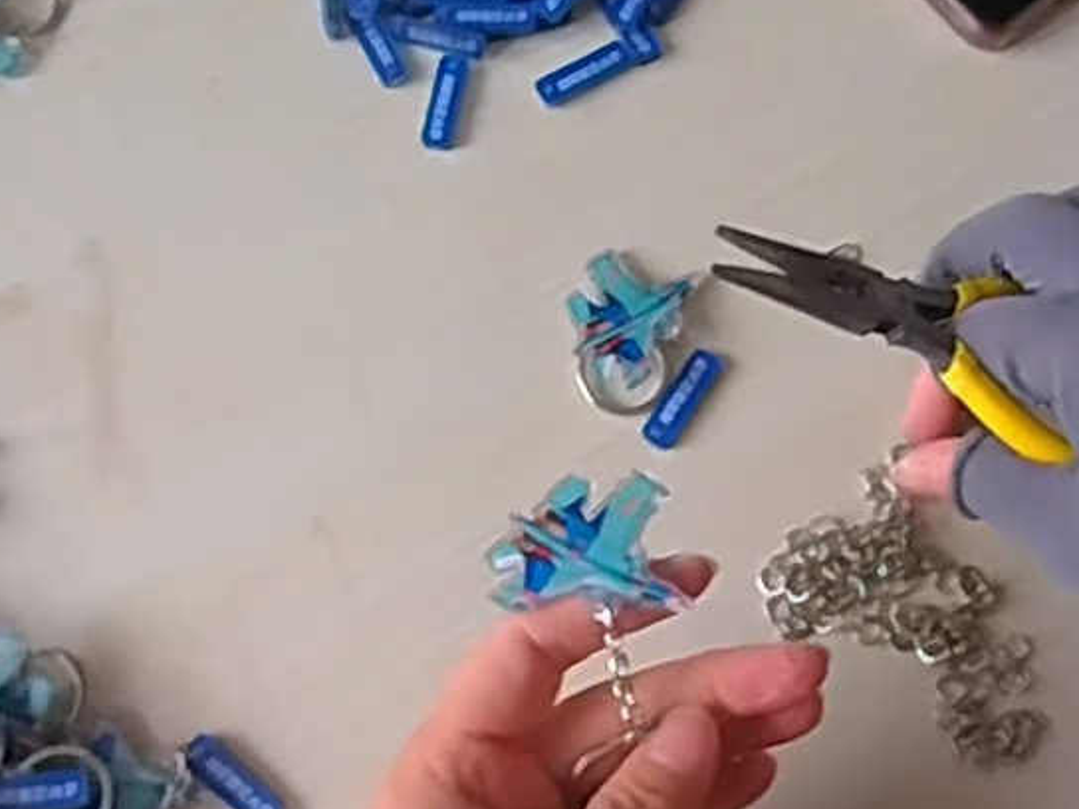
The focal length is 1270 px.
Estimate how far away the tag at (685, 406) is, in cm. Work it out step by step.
Opposite edges: (714, 351), (651, 448)
Real size ≈ 3.1 cm
Apparent size = √((714 − 651)² + (448 − 351)²) = 116 px
Distance from the camera = focal length × real size ÷ apparent size = 1270 × 3.1 ÷ 116 = 33.9 cm
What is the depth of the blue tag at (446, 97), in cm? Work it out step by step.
Opposite edges: (458, 55), (436, 152)
Real size ≈ 2.9 cm
Apparent size = √((458 − 436)² + (152 − 55)²) = 99 px
Distance from the camera = focal length × real size ÷ apparent size = 1270 × 2.9 ÷ 99 = 37.2 cm
